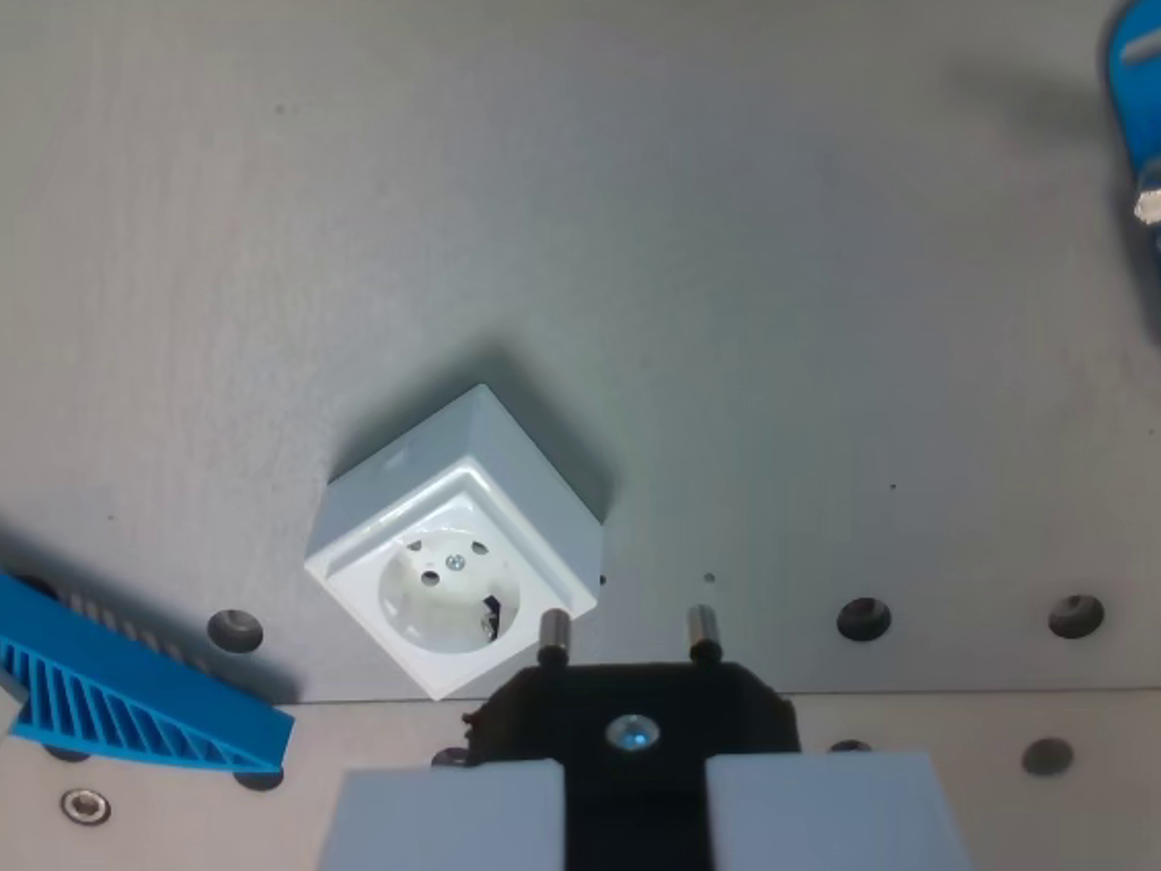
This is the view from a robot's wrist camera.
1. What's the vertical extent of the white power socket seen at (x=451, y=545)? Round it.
roughly 5 centimetres
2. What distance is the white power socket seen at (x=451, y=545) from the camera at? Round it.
roughly 36 centimetres
